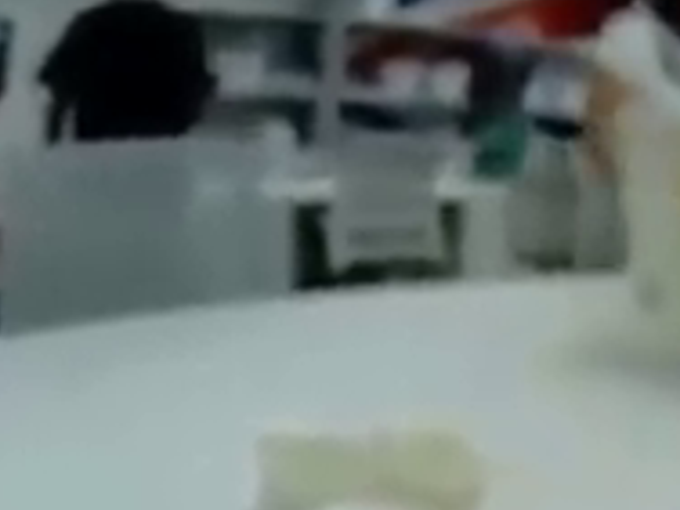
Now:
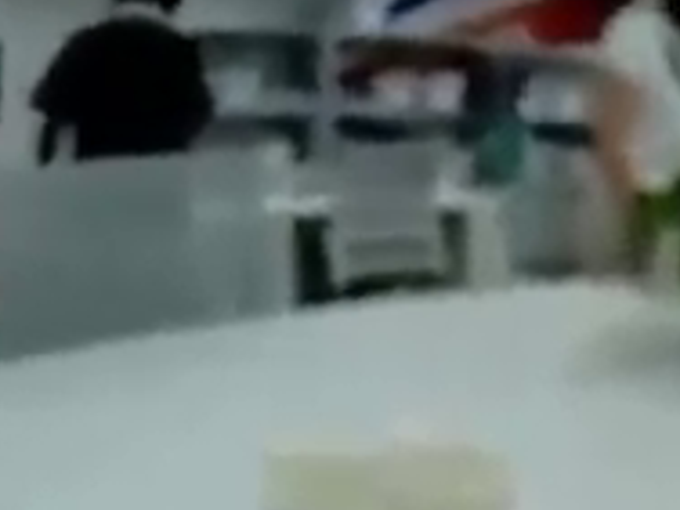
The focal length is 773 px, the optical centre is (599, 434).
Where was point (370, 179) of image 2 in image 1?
[371, 165]
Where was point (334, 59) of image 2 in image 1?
[341, 45]
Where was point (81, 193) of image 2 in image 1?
[84, 172]
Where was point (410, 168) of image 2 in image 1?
[411, 156]
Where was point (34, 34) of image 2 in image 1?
[44, 10]
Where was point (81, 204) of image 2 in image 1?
[84, 182]
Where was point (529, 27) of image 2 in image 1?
[537, 20]
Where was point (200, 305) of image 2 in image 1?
[200, 287]
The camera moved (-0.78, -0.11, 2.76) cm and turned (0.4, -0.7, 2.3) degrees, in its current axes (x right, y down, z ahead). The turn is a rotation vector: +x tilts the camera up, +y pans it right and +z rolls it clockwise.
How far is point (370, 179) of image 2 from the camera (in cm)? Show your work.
Same point in image 1: (371, 165)
Lens distortion: too large to triangulate
Depth by eye: about 290.0 cm
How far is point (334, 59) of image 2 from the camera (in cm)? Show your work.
Same point in image 1: (341, 45)
Lens distortion: too large to triangulate
Depth by eye: about 475.7 cm
